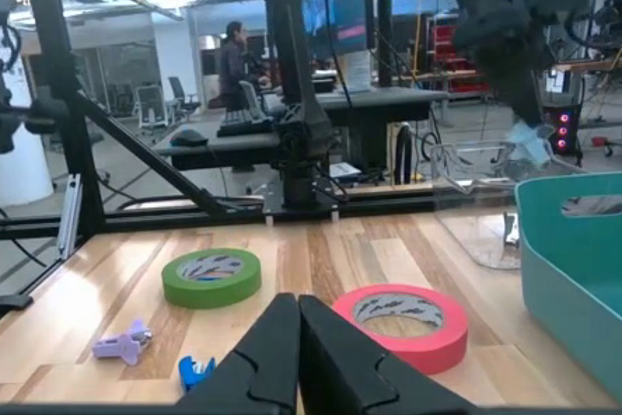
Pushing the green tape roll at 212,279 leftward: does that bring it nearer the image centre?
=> no
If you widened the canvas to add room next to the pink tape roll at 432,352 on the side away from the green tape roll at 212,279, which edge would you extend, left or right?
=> right
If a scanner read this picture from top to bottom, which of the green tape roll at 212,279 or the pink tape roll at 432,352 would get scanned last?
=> the pink tape roll
